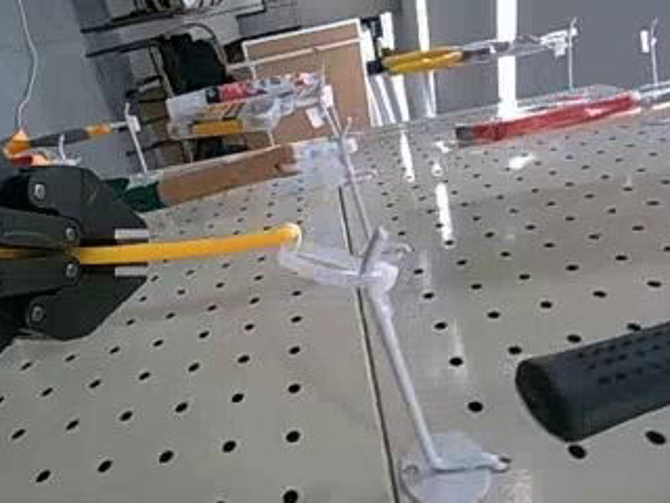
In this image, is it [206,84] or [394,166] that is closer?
[394,166]

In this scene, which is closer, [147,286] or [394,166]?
[147,286]

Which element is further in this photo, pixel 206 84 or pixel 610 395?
pixel 206 84

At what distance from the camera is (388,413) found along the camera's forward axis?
0.660ft

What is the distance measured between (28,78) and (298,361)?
2710 mm

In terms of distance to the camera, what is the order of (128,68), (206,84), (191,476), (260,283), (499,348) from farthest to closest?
1. (128,68)
2. (206,84)
3. (260,283)
4. (499,348)
5. (191,476)

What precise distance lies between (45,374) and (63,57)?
295.3cm

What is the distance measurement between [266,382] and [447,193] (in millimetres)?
242

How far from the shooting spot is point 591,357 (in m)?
0.125

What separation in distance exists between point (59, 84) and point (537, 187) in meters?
2.863

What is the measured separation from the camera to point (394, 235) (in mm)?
348

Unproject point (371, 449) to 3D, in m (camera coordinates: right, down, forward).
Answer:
(0.015, 0.081, 0.187)

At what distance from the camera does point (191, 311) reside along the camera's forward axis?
30.6cm

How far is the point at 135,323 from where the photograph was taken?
0.998 feet

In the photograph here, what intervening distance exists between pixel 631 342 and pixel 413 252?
19.8 centimetres

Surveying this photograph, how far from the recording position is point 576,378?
0.119 metres

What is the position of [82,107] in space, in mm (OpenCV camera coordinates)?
(-1512, -860, 2682)

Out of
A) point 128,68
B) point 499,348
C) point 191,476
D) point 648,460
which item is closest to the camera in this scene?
point 648,460

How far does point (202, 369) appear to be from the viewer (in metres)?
0.251

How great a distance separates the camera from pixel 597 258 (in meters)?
0.273

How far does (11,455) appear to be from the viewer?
0.718 feet

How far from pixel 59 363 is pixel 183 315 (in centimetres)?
7.8

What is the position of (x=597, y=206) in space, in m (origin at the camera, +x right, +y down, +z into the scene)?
(0.188, -0.032, 0.326)
